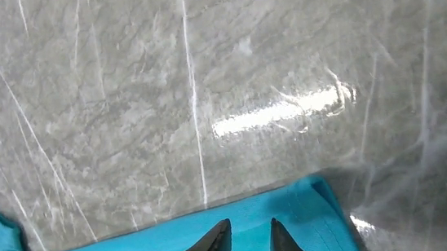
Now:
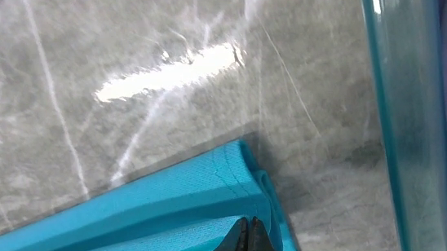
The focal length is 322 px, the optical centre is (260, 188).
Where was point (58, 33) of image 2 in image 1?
[219, 157]
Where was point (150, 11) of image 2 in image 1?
[312, 147]
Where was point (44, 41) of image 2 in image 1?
[206, 162]
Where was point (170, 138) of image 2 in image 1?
out of view
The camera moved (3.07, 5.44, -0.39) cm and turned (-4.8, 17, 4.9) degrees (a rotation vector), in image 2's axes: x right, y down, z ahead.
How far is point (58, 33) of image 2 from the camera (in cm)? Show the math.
In image 1: (219, 157)
Lens distortion: small
Without the rotation = (219, 157) rotated by (4.8, -17, -4.9) degrees = (110, 134)
Disparity in y = 134 - 33 = 101 px
Pixels from centre = 134 - 188 = -54 px
Depth = (focal length * move down - pixels from centre * move ahead) / disparity = (322 * 5.44 - (-54) * (-0.39)) / 101 = (1751.68 - 21.06) / 101 = 1730.62 / 101 = 17.1 cm
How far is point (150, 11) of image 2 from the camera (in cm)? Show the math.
In image 1: (312, 147)
Lens distortion: small
Without the rotation = (312, 147) rotated by (4.8, -17, -4.9) degrees = (211, 119)
Disparity in y = 119 - 11 = 108 px
Pixels from centre = 119 - 188 = -69 px
Depth = (focal length * move down - pixels from centre * move ahead) / disparity = (322 * 5.44 - (-69) * (-0.39)) / 108 = (1751.68 - 26.91) / 108 = 1724.77 / 108 = 16.0 cm
